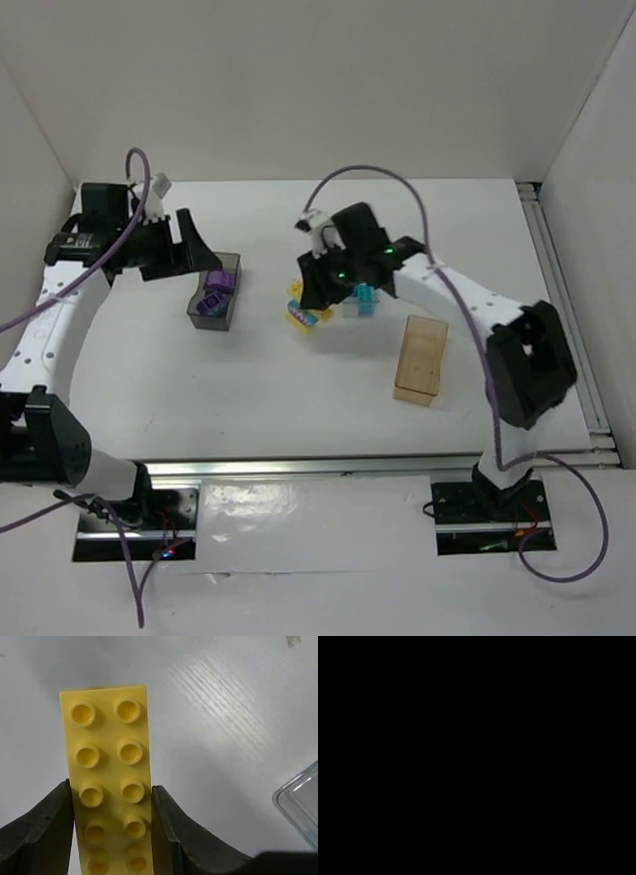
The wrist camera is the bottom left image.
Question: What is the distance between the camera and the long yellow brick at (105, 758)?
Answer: about 13.8 centimetres

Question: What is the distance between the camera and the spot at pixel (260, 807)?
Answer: about 29.6 centimetres

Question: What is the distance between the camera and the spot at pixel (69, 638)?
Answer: about 35.5 centimetres

